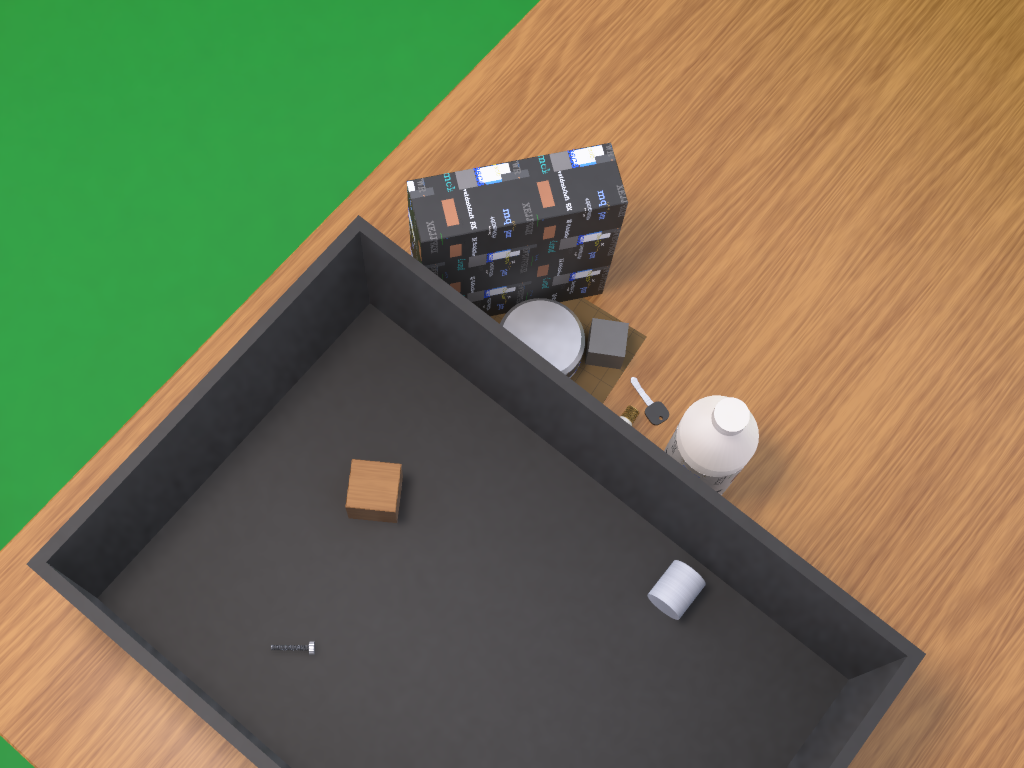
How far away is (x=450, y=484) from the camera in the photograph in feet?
4.216

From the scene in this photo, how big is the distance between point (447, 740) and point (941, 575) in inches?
19.23

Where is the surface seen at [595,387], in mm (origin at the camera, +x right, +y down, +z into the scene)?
(81, 3, 1324)

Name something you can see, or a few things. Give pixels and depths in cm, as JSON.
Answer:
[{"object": "cylinder", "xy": [676, 589], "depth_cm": 122.6}, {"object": "key", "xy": [652, 406], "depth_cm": 131.9}]

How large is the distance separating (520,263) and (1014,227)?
54.2 cm

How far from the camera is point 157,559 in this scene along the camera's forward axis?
124.9cm

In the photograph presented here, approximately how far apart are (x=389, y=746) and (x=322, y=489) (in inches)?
9.62

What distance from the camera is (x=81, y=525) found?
1.089 metres

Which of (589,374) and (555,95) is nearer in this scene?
(589,374)

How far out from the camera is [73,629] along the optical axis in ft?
4.031

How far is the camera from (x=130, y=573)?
1244 mm

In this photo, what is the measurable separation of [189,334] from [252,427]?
912mm

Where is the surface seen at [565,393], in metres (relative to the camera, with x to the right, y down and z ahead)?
(0.045, 0.008, 1.150)

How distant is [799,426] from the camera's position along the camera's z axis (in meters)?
1.323

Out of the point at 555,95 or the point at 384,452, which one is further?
the point at 555,95

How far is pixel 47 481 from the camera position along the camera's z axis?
81.32 inches

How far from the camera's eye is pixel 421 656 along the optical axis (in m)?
1.232

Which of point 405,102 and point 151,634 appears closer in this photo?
point 151,634
